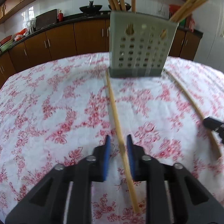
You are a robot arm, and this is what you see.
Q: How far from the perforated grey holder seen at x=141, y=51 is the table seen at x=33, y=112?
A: 24.3 centimeters
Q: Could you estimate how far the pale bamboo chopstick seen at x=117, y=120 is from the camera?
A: 15.3 centimeters
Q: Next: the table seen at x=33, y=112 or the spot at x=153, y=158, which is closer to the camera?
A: the spot at x=153, y=158
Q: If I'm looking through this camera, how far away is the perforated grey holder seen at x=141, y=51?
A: 17.8 centimeters
